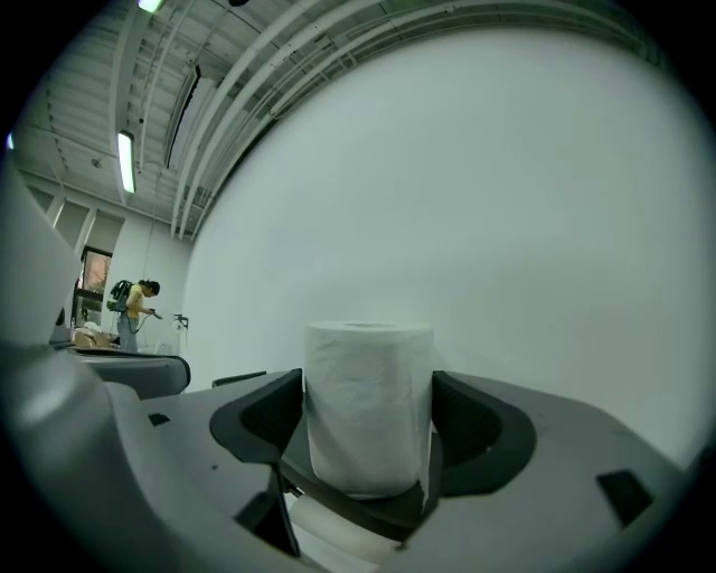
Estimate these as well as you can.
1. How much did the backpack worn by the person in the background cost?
I can't tell what the backpack cost from a photo.
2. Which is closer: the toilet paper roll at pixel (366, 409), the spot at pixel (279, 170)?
toilet paper roll at pixel (366, 409)
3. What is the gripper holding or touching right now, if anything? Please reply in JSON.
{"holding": "white paper roll"}
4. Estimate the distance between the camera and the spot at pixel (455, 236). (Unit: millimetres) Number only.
138
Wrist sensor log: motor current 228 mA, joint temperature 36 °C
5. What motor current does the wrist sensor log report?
The log reports a motor current of 228 mA.
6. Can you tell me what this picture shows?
A fisheye view shows a gripper with a white paper roll between its jaws in front of a large white wall, with a person in a yellow top standing in the background under an exposed ceiling with pipes and lights.
